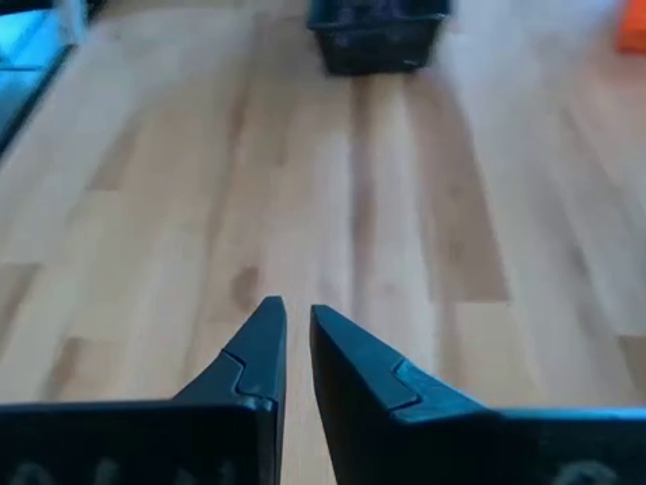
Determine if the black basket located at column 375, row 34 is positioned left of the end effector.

no

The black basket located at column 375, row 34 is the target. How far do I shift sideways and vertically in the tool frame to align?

right by 7.5 cm / up by 8.9 cm

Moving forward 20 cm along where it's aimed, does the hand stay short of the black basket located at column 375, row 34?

yes

